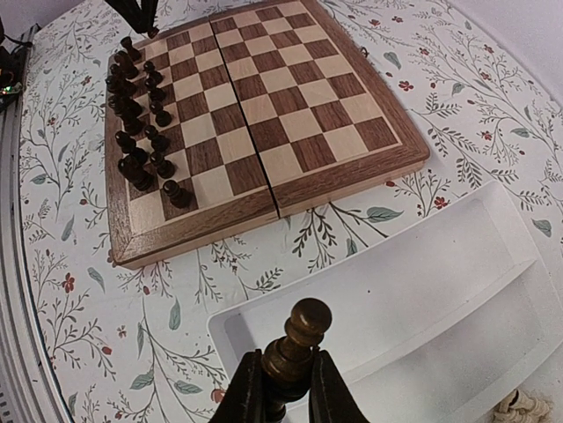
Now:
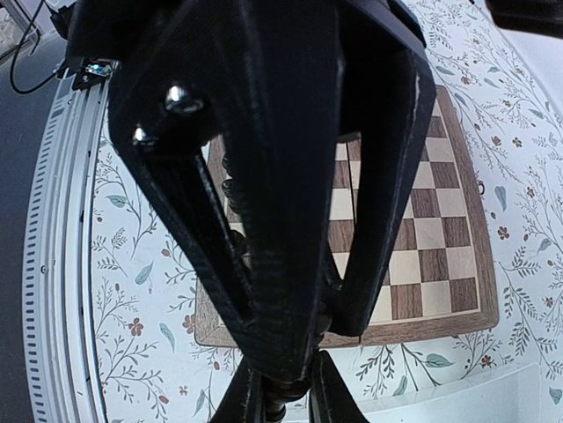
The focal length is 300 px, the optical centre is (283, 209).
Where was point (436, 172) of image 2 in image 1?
[311, 48]
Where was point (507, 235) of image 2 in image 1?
[411, 87]
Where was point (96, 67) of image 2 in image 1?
[8, 88]
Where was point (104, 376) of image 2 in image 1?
[51, 350]
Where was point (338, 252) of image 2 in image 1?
[229, 131]
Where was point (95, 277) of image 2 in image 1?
[29, 253]
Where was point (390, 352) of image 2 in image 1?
[321, 217]
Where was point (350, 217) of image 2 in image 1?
[234, 101]
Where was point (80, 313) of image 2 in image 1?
[21, 294]
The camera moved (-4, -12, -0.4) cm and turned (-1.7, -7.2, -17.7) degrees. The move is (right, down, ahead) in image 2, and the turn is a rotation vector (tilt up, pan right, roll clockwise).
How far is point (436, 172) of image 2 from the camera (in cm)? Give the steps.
Same point in image 1: (311, 48)
Lens distortion: too large to triangulate
Depth by eye ~ 28.0 cm
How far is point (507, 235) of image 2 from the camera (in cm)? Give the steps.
Same point in image 1: (411, 87)
Lens distortion: too large to triangulate
Depth by eye ~ 27.5 cm
